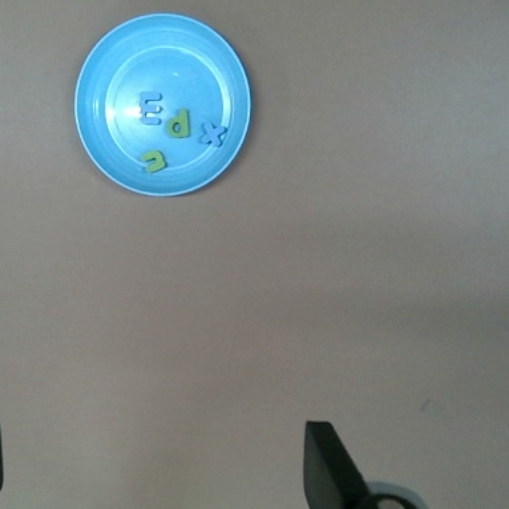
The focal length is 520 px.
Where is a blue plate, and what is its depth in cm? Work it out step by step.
Location: (161, 96)
Edge pixels: (154, 195), (171, 15)
Apparent size = √((171 - 154)² + (195 - 15)²) = 181 px
Real size ≈ 19.8 cm
Distance = focal length × real size / apparent size = 520 × 19.8 / 181 = 56.9 cm
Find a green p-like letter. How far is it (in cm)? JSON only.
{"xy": [178, 124], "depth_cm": 59.6}
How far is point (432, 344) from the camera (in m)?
0.63
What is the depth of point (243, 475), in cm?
68.2
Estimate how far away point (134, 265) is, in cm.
63.9
